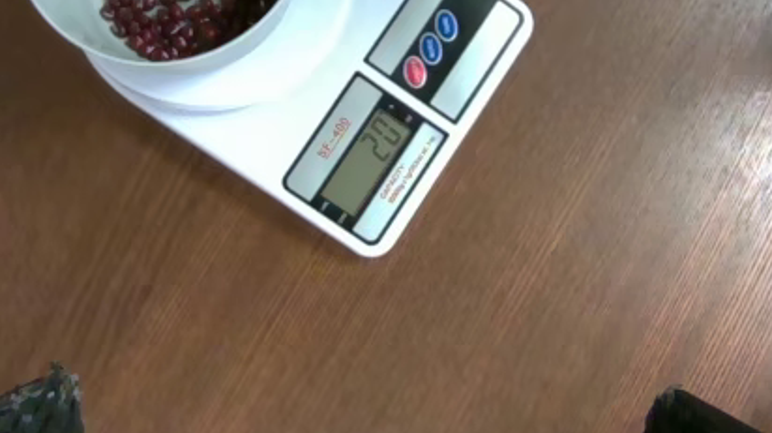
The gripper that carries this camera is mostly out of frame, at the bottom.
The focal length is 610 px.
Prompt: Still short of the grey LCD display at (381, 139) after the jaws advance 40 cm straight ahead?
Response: no

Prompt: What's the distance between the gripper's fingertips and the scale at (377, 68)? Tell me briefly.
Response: Looks like 23.0 cm.

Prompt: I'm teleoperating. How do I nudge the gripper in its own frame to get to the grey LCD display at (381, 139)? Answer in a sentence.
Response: You'd move 0.5 cm to the right, 3.2 cm down and 21.3 cm forward.

